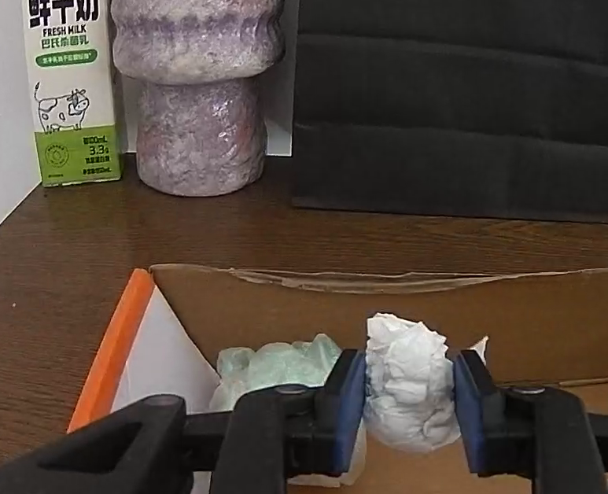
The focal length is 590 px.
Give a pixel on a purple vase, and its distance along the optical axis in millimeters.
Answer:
[197,31], 375 millimeters

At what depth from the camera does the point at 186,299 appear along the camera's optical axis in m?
0.244

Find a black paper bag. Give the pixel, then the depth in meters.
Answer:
(480, 7), 0.360 meters

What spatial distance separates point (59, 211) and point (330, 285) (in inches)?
11.14

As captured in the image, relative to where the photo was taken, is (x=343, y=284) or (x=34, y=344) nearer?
(x=343, y=284)

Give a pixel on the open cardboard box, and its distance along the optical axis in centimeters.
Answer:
[457, 294], 23.8 centimeters

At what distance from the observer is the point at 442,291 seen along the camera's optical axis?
0.238 m

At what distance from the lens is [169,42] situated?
0.376 meters

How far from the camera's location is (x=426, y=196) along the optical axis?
1.397 feet

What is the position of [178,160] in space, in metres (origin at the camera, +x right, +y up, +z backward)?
(-0.096, 0.064, -0.436)

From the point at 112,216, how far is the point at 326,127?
0.567 ft

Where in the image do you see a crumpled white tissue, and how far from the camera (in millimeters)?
(410, 392), 137 millimeters

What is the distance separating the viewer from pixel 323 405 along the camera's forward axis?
0.334 ft

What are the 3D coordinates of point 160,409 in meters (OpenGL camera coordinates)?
(-0.025, -0.027, -0.094)

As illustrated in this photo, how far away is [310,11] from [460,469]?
11.63 inches

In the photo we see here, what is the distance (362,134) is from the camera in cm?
40.9

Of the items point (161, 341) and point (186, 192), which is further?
point (186, 192)

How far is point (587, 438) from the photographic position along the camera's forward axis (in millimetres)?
78

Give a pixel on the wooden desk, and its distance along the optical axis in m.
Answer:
(24, 259), 0.375 m

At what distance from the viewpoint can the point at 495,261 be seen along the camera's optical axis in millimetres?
381

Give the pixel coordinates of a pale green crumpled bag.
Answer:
(276, 369)

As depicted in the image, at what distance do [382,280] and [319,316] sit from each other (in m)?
0.031

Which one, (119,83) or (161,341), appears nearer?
(161,341)
